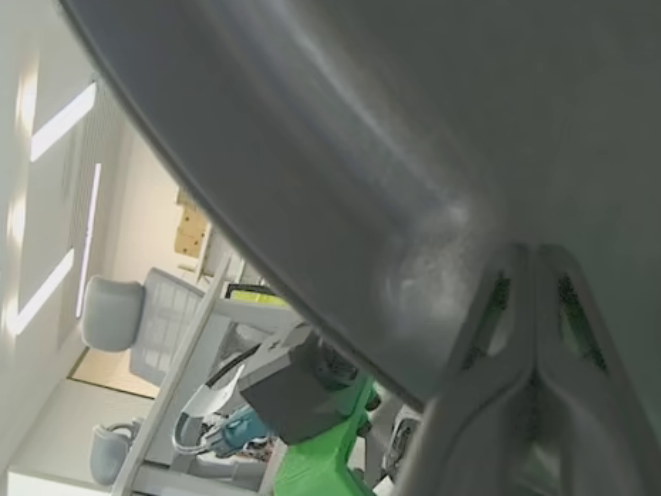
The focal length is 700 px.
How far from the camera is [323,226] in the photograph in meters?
0.109

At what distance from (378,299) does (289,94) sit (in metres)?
0.034

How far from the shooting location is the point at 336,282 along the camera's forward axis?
0.360ft

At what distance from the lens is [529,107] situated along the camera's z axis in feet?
0.358

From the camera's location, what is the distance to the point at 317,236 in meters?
0.109

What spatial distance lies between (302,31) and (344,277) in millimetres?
38

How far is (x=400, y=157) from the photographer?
0.356 ft

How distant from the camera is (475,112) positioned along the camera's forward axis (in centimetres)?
10.8

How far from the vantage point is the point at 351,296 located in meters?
0.109

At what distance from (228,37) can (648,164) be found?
0.230ft

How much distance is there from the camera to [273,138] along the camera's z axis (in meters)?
0.109

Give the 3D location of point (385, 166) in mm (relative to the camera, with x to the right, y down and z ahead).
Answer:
(8, -12, 109)

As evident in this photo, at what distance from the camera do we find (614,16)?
0.374 feet

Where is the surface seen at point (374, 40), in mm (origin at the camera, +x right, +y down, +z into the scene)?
(6, -32, 108)

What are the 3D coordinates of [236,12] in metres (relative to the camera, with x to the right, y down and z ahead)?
(-0.014, -0.036, 0.109)
